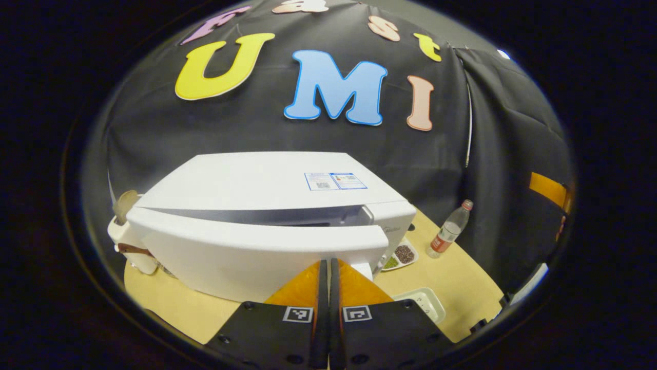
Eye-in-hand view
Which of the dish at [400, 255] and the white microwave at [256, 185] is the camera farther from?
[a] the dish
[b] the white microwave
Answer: [a]
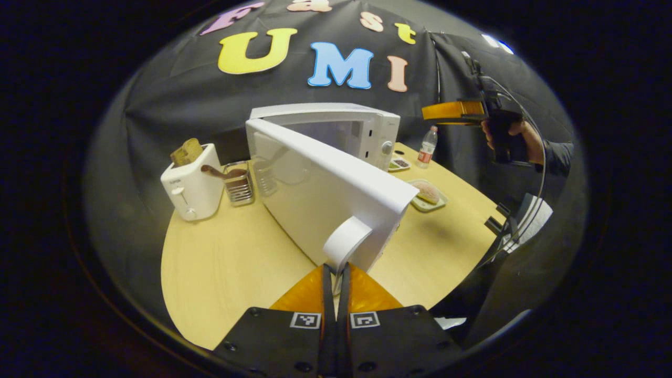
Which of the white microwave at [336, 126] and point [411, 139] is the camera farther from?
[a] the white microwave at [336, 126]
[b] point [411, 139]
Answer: [b]
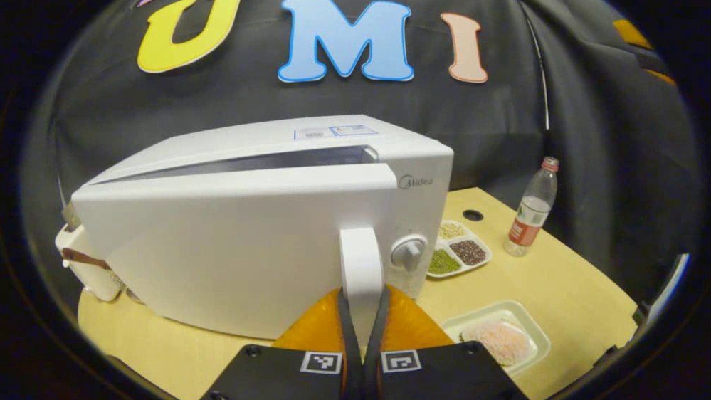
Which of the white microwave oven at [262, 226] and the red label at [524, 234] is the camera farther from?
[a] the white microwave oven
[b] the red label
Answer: [b]
